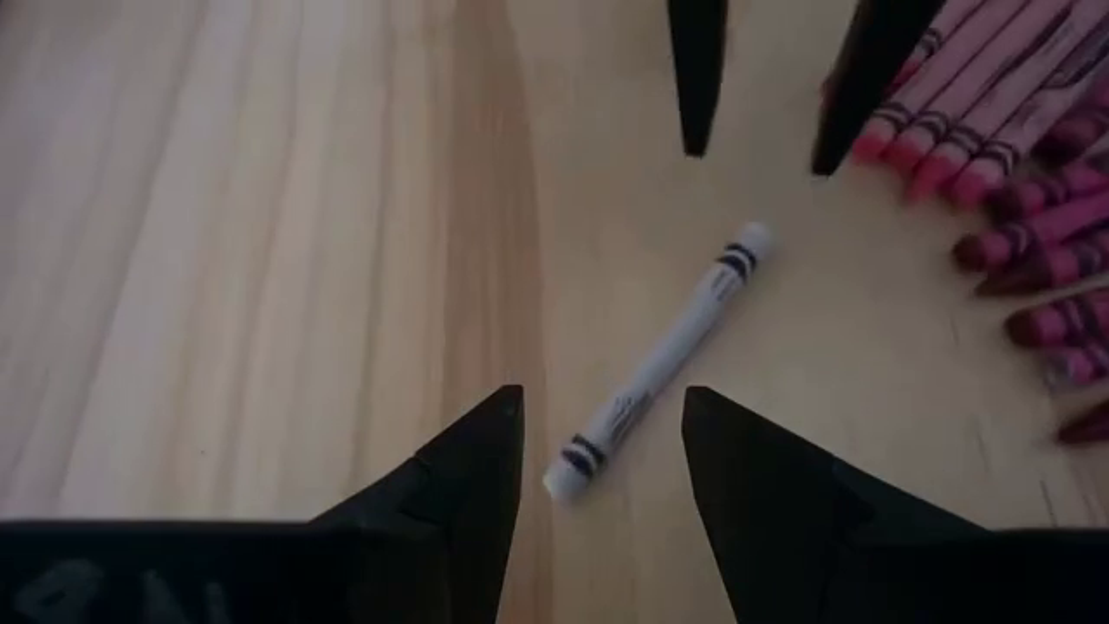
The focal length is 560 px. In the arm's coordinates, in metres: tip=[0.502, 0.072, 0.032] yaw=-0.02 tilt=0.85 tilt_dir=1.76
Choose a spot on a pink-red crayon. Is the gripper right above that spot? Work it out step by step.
Pink-red crayon: pixel (1064, 321)
Where the gripper would land: (626, 446)
Offset right in the image ≈ 0.094 m
Offset up in the image ≈ 0.020 m
Image right, in the arm's axes = (cos(yaw), sin(yaw)) = (cos(-0.02), sin(-0.02)) = (1.000, -0.020)
Image up, in the arm's axes = (-sin(yaw), cos(yaw)) = (0.020, 1.000)
Move = offset right × image right + offset up × image up = 0.094 × (1.000, -0.020) + 0.020 × (0.020, 1.000) = (0.094, 0.018) m
New position = tip + move = (0.502, 0.072) + (0.094, 0.018) = (0.596, 0.090) m
Length of the move = √(0.094² + 0.018²) = 0.096 m
Lined up (within 0.02 m)? 0.096 ≥ 0.02, so no
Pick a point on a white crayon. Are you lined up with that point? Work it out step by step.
White crayon: pixel (579, 461)
Where the gripper would land: (626, 446)
Offset right in the image ≈ -0.011 m
Offset up in the image ≈ -0.003 m
Image right, in the arm's axes = (cos(yaw), sin(yaw)) = (cos(-0.02), sin(-0.02)) = (1.000, -0.020)
Image up, in the arm's axes = (-sin(yaw), cos(yaw)) = (0.020, 1.000)
Move = offset right × image right + offset up × image up = -0.011 × (1.000, -0.020) + (-0.003) × (0.020, 1.000) = (-0.011, -0.003) m
New position = tip + move = (0.502, 0.072) + (-0.011, -0.003) = (0.491, 0.069) m
Length of the move = √((-0.011)² + (-0.003)²) = 0.011 m
Lined up (within 0.02 m)? 0.011 < 0.02, so yes
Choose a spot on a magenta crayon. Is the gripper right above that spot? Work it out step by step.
Magenta crayon: pixel (983, 87)
Where the gripper would land: (626, 446)
Offset right in the image ≈ 0.096 m
Offset up in the image ≈ 0.083 m
Image right, in the arm's axes = (cos(yaw), sin(yaw)) = (cos(-0.02), sin(-0.02)) = (1.000, -0.020)
Image up, in the arm's axes = (-sin(yaw), cos(yaw)) = (0.020, 1.000)
Move = offset right × image right + offset up × image up = 0.096 × (1.000, -0.020) + 0.083 × (0.020, 1.000) = (0.098, 0.081) m
New position = tip + move = (0.502, 0.072) + (0.098, 0.081) = (0.600, 0.153) m
Length of the move = √(0.098² + 0.081²) = 0.127 m
Lined up (within 0.02 m)? 0.127 ≥ 0.02, so no
